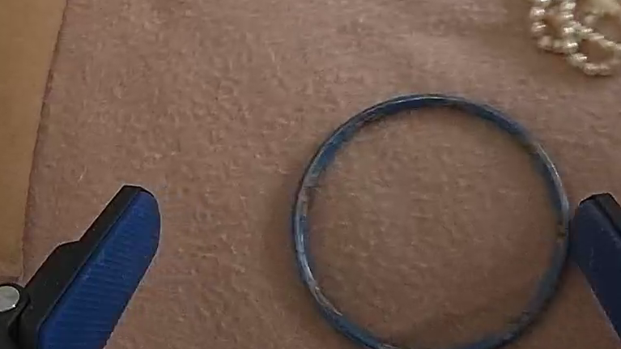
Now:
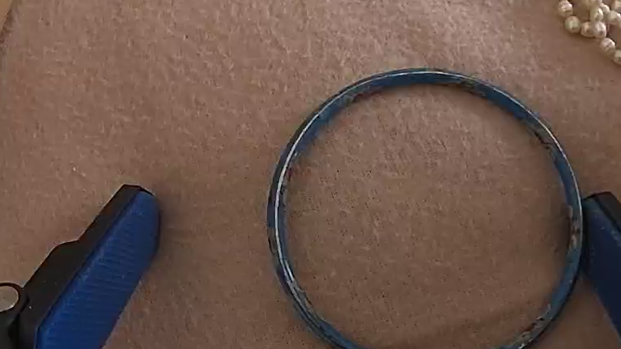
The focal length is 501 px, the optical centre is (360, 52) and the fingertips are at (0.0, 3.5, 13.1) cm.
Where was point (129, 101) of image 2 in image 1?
[159, 141]
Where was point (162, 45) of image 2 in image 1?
[185, 92]
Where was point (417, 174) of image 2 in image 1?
[404, 187]
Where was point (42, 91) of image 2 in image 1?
[85, 137]
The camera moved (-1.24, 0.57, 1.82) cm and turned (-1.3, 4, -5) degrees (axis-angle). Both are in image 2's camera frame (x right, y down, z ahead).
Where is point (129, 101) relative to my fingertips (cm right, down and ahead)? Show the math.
Same point in image 1: (159, 141)
Lens distortion: too large to triangulate
Depth ≈ 11.7 cm
Right of the camera ≈ -5.9 cm
Down from the camera ≈ 1.2 cm
From the fingertips = (right, down, depth) − fingertips = (-5.9, 1.2, 11.7) − (0.0, 3.5, 13.1) = (-5.9, -2.3, -1.4) cm
Would closing now pinch that exact spot? no
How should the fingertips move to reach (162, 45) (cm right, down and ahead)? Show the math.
Same point in image 1: (185, 92)
Lens distortion: small
Without the rotation = (185, 92) rotated by (1.3, -4, 5) degrees = (143, 64)
Shift in x = 143 − 162 = -19 px
Pixels from centre = 143 − 360 = -217 px
Depth = (focal length × move right − pixels from centre × move ahead) / shift = (501 × (-1.24) − (-217) × 1.82) / (-19) = (-621.24 − (-394.94)) / (-19) = -226.3 / (-19) = 11.9 cm
Right of the camera ≈ -5.0 cm
Down from the camera ≈ -0.2 cm
From the fingertips = (right, down, depth) − fingertips = (-5.0, -0.2, 11.9) − (0.0, 3.5, 13.1) = (-5.0, -3.7, -1.2) cm
Would closing now pinch that exact spot? no
